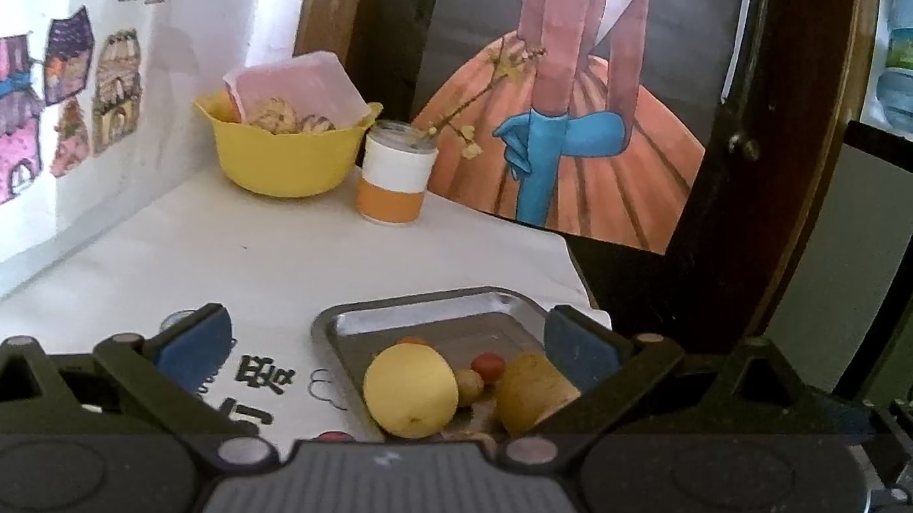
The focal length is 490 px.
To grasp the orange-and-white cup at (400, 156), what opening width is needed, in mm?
75 millimetres.
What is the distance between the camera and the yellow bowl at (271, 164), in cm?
51.4 centimetres.
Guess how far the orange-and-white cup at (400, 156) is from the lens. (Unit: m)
0.532 metres.
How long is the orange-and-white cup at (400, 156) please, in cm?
11.5 centimetres.
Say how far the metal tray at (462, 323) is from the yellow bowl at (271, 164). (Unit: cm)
26.0 centimetres.
